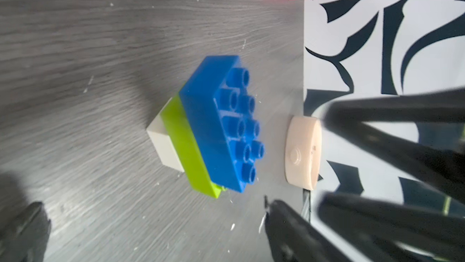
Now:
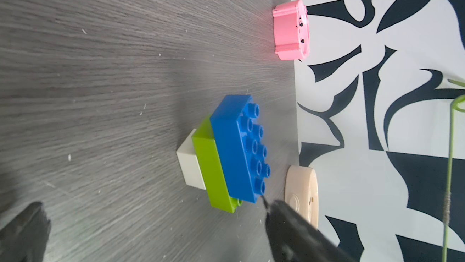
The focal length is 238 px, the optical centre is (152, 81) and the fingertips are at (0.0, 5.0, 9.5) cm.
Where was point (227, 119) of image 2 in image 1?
[202, 94]
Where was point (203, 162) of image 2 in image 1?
[177, 144]
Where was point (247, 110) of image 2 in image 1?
[231, 78]
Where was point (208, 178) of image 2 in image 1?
[186, 162]
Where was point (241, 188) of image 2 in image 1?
[224, 176]
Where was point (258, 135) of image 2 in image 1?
[247, 110]
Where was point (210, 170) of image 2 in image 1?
[187, 153]
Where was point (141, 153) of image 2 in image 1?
[91, 141]
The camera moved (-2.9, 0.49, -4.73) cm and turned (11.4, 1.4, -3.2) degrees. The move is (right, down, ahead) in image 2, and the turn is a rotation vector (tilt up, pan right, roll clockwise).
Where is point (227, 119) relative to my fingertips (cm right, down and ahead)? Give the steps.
Match in image 1: (202, 94)
Lens distortion: small
With the camera's turn undone = (202, 94) rotated by (-11.4, -1.4, 3.2) degrees = (195, 145)
Parallax in x = 195 - 227 = -32 px
Pixels from centre = 195 - 152 = 43 px
Depth = (focal length * move right - pixels from centre * move ahead) / parallax = (238 * (-2.9) - 43 * (-4.73)) / (-32) = (-690.2 - (-203.39)) / (-32) = -486.81 / (-32) = 15.2 cm
Right of the camera = (x - centre x) * depth / focal length = (227 - 152) * 15.2 / 238 = 4.8 cm
Down from the camera = (y - centre y) * depth / focal length = (119 - 81) * 15.2 / 238 = 2.4 cm
Offset = (right, down, depth) - fingertips = (4.8, 2.4, 15.2) - (0.0, 5.0, 9.5) = (4.8, -2.6, 5.7) cm
Would closing now pinch that exact spot? no
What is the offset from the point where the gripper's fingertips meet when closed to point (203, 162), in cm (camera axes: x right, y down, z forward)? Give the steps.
Match in image 1: (177, 144)
Lens distortion: small
With the camera's turn undone = (177, 144) rotated by (-11.4, -1.4, 3.2) degrees = (168, 199)
Parallax in y = 199 - 162 = 37 px
Pixels from centre = 199 - 81 = 118 px
Depth = (focal length * move down - pixels from centre * move ahead) / parallax = (238 * 0.49 - 118 * (-4.73)) / 37 = (116.62 - (-558.14)) / 37 = 674.76 / 37 = 18.2 cm
Right of the camera ≈ 3.9 cm
Down from the camera ≈ 5.8 cm
Offset = (right, down, depth) - fingertips = (3.9, 5.8, 18.2) - (0.0, 5.0, 9.5) = (3.9, 0.8, 8.7) cm
Would closing now pinch that exact spot? no
